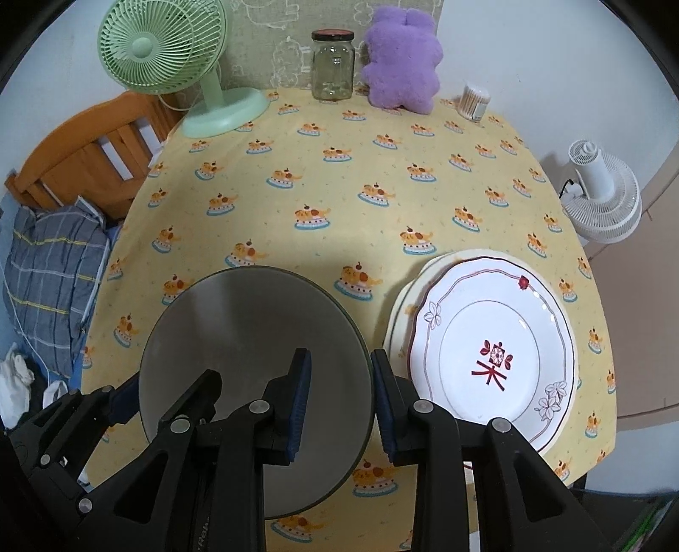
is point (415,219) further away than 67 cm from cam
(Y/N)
N.

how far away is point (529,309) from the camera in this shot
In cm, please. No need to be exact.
20 cm.

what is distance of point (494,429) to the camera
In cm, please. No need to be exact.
6 cm.

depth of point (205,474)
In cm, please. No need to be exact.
6 cm.

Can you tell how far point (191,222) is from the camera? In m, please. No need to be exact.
0.27 m.

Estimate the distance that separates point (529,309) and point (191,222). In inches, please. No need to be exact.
15 in.

